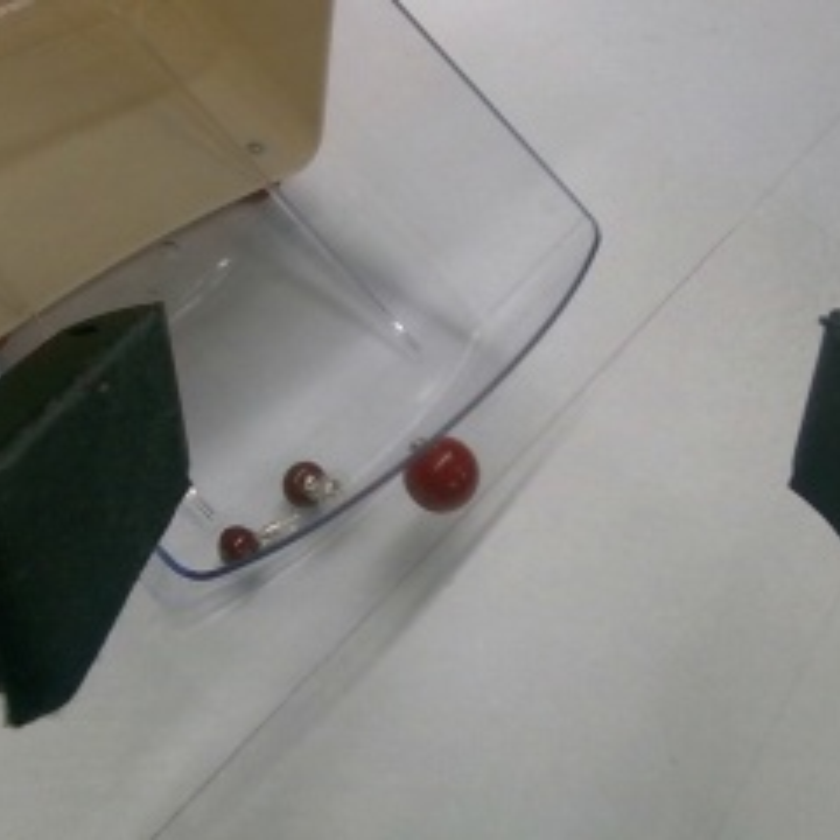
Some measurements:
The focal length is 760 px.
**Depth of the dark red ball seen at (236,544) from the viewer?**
174 mm

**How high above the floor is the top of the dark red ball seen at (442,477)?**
34 mm

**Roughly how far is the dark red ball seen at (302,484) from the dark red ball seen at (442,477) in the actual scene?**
40 mm

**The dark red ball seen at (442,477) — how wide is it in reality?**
16 mm

